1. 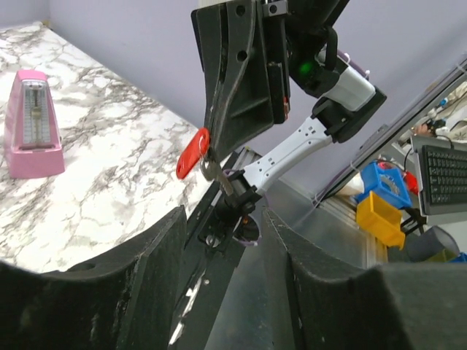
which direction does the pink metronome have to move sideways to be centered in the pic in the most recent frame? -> right
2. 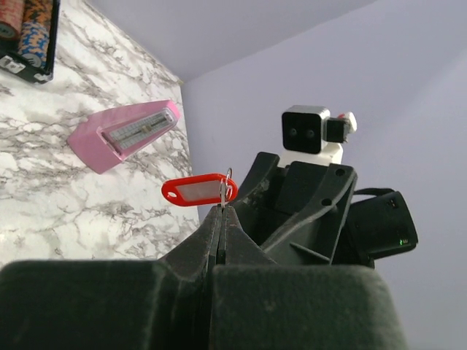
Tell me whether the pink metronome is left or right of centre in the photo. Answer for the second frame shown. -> left
